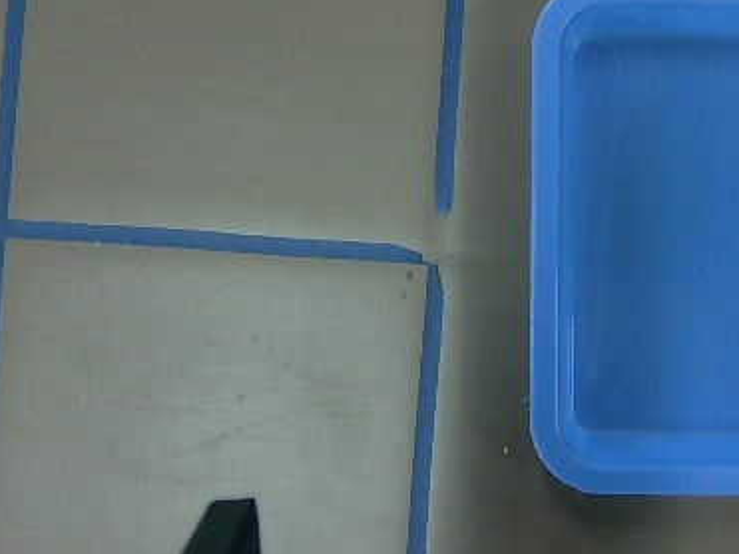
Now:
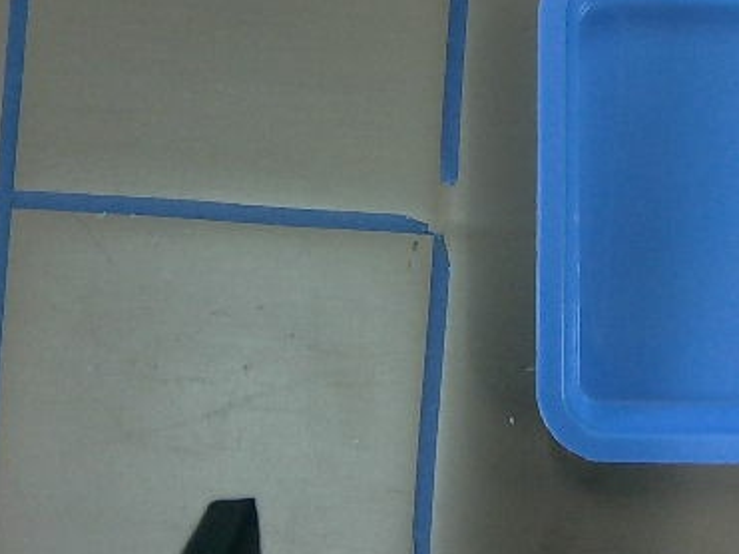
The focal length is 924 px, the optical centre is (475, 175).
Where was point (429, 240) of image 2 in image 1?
[423, 270]
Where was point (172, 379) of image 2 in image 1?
[165, 410]
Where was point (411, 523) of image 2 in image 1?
out of view
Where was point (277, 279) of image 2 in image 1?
[272, 310]
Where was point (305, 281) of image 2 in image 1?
[300, 312]
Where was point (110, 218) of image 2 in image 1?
[104, 248]
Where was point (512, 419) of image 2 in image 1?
[507, 450]
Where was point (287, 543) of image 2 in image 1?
out of view
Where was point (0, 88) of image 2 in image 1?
out of view
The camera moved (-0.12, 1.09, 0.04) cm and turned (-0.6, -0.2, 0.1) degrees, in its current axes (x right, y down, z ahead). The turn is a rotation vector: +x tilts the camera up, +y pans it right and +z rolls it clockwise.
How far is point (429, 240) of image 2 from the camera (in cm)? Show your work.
Same point in image 1: (423, 270)
Lens distortion: small
Without the rotation = (423, 270) rotated by (0.6, 0.2, -0.1) degrees = (426, 260)
Disparity in y = 260 - 240 = 20 px
Pixels from centre = 260 - 175 = 85 px
Depth = (focal length * move down - pixels from centre * move ahead) / disparity = (924 * 1.09 - 85 * 0.04) / 20 = (1007.16 - 3.4) / 20 = 1003.76 / 20 = 50.2 cm
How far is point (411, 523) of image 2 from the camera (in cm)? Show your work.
Same point in image 1: out of view, so can't triangulate
Depth by eye ~ 50.0 cm
